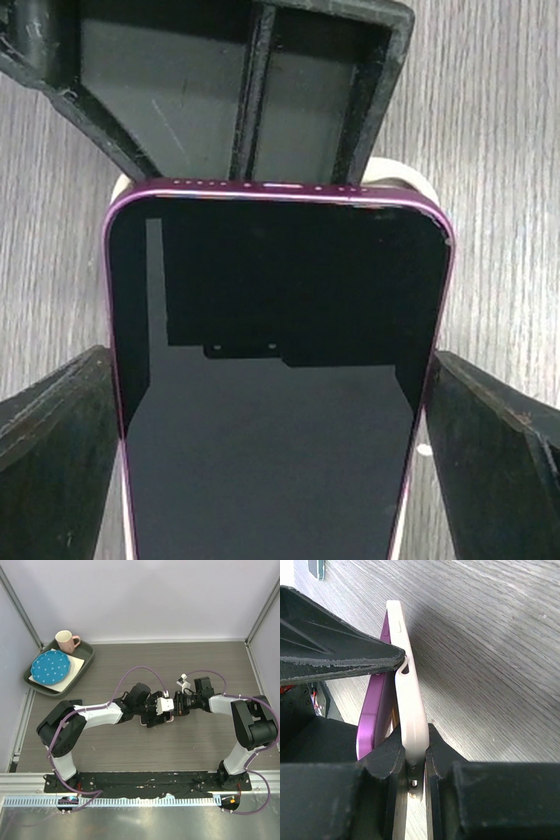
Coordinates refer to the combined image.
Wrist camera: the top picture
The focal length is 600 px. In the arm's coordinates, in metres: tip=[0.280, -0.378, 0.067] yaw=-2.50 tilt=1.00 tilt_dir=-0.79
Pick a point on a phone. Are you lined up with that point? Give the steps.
Phone: pixel (271, 425)
Going straight down, the gripper lands at: (274, 363)
Gap right in the picture ~ 0.001 m
Gap up in the picture ~ -0.013 m
Picture right, in the arm's axes = (cos(yaw), sin(yaw)) = (cos(-2.50), sin(-2.50)) = (-0.801, -0.598)
Picture up, in the arm's axes = (-sin(yaw), cos(yaw)) = (0.598, -0.801)
Move = gap right * picture right + gap up * picture up = 0.001 * (-0.801, -0.598) + (-0.013) * (0.598, -0.801) = (-0.009, 0.010) m
New position = tip + move = (0.280, -0.378) + (-0.009, 0.010) = (0.271, -0.368) m
Length of the move = sqrt((-0.009)**2 + 0.010**2) = 0.013 m
Lined up (within 0.02 m)? 0.013 < 0.02, so yes
